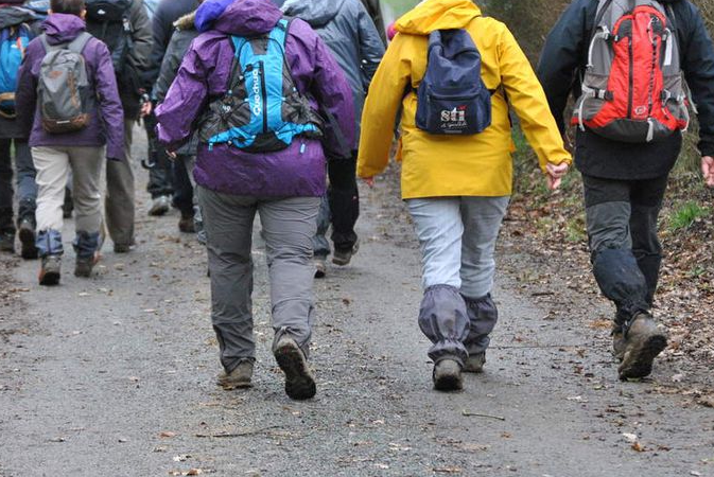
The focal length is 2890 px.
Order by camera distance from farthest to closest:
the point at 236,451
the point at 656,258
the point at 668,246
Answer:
1. the point at 668,246
2. the point at 656,258
3. the point at 236,451

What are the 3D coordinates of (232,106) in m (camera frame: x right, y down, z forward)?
(-0.58, -0.61, 13.40)

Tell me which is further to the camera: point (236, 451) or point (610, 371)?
point (610, 371)

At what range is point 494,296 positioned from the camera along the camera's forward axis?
19.4 meters

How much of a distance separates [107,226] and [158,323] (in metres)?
6.75

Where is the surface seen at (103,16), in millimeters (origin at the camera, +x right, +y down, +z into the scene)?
(-2053, -1800, 23376)

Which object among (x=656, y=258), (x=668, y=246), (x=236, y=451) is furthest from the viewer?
(x=668, y=246)

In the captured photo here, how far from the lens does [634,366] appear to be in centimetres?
1381

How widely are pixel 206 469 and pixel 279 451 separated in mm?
488

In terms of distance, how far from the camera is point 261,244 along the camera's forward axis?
24367 millimetres

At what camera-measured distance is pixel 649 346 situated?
1349 centimetres

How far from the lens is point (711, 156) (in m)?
14.0

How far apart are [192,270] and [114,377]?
6.85 m

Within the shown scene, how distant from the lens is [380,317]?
17844mm

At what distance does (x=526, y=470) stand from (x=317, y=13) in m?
8.56

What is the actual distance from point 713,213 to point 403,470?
11.2 meters

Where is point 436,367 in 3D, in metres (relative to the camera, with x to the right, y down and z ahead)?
(0.38, 0.61, 13.69)

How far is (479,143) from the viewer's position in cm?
1355

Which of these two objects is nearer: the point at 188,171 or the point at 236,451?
the point at 236,451

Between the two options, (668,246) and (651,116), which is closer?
(651,116)

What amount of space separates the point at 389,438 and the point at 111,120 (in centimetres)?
867

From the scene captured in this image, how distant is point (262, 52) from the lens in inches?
527

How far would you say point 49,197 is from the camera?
68.6 feet
